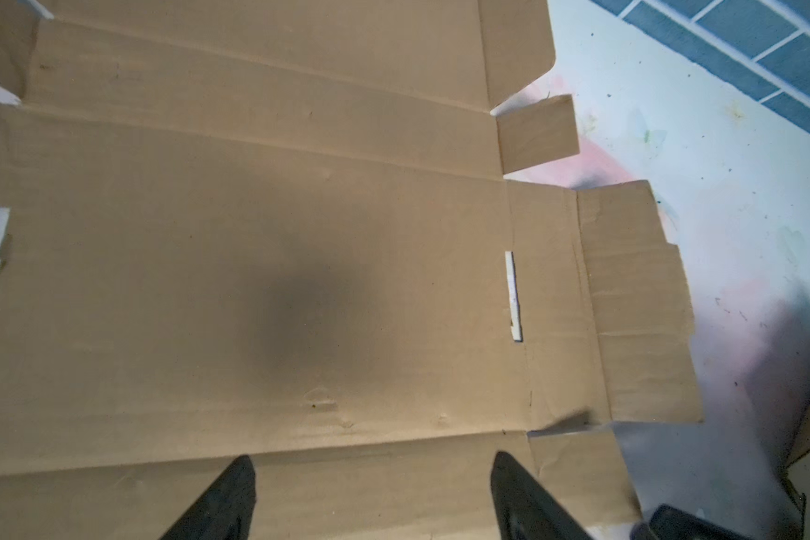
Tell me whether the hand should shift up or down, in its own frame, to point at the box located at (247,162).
up
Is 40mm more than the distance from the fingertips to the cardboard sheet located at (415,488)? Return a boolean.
false
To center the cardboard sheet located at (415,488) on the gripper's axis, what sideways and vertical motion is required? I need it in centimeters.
2.6cm right and 8.0cm down
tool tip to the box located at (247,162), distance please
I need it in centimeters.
16.3cm
